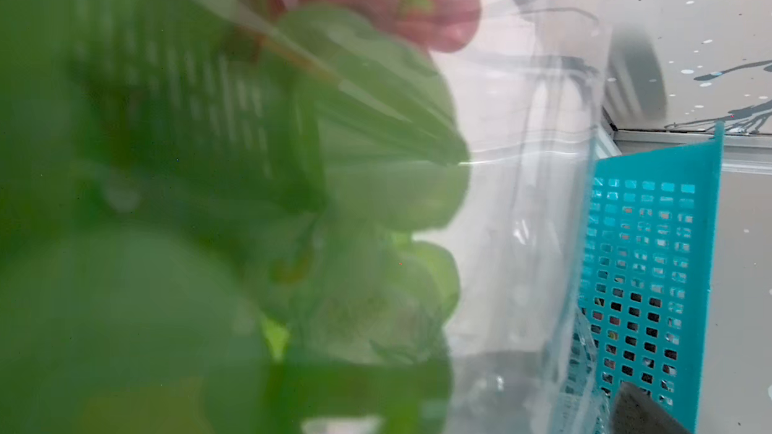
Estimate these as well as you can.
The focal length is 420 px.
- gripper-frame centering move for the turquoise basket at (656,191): 20.4cm right; 8.1cm down.
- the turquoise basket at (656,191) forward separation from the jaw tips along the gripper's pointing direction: 23.0cm.
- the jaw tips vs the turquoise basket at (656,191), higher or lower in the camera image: Lower.
